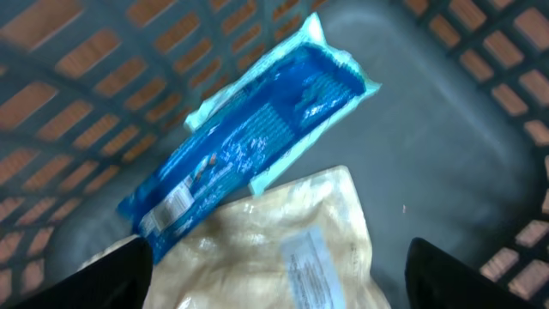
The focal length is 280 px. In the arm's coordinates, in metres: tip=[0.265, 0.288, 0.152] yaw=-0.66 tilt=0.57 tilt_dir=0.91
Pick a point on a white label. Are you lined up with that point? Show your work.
White label: at (315, 284)
Spot straight below the gripper: (273, 216)
Gap right in the image ~ 0.027 m
Gap up in the image ~ -0.042 m
Image right, in the arm's axes = (cos(yaw), sin(yaw)) = (cos(-0.66), sin(-0.66)) = (0.790, -0.613)
Image up, in the arm's axes = (-sin(yaw), cos(yaw)) = (0.613, 0.790)
Move = gap right * image right + gap up * image up = 0.027 * (0.790, -0.613) + (-0.042) * (0.613, 0.790) = (-0.004, -0.050) m
New position = tip + move = (0.265, 0.288) + (-0.004, -0.050) = (0.261, 0.238) m
Distance to move = sqrt((-0.004)**2 + (-0.050)**2) = 0.050 m
Lined up (within 0.02 m)? 0.050 >= 0.02, so no
